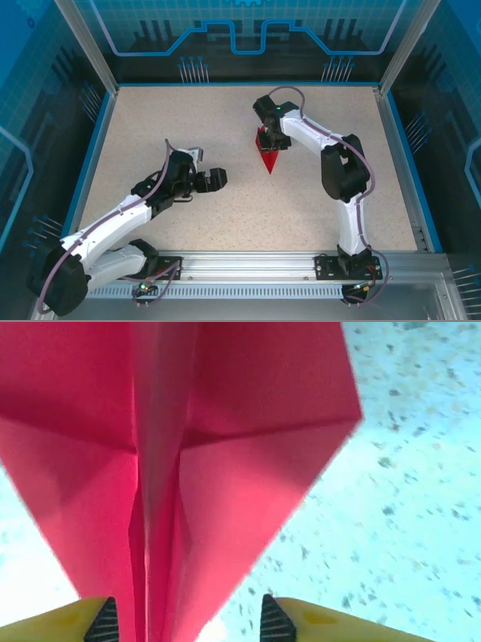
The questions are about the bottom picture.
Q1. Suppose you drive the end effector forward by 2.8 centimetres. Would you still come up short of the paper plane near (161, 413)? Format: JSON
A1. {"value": true}

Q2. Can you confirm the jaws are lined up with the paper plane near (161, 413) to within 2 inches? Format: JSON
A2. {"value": true}

